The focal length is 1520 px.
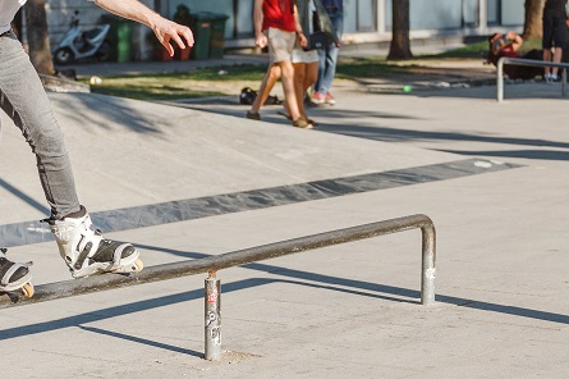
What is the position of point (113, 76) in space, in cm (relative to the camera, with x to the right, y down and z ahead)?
(-339, -224, 2992)

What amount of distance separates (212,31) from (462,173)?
23.6 m

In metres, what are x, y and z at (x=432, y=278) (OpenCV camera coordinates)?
(0.81, 0.49, 8.39)

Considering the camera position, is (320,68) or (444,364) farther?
(320,68)

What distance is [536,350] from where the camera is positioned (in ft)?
23.8

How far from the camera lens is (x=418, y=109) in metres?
21.8

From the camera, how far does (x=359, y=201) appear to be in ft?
41.7

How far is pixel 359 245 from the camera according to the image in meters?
10.7

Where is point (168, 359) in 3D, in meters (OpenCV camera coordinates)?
(-0.55, 0.80, 7.13)

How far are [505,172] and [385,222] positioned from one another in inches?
266

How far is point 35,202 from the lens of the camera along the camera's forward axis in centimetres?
1159

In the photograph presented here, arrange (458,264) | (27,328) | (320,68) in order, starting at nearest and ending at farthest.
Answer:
(27,328)
(458,264)
(320,68)

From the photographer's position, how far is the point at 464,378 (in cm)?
669

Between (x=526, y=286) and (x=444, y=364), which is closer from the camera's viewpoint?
(x=444, y=364)

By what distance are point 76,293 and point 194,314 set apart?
204cm

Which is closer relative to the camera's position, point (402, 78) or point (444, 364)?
point (444, 364)

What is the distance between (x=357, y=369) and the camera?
22.6 ft

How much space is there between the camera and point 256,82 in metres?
26.2

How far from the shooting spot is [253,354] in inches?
286

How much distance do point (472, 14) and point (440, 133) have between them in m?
31.1

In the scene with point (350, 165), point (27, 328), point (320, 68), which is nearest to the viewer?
point (27, 328)

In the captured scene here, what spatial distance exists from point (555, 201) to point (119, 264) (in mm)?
6537

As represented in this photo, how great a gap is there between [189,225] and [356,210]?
1.45 metres
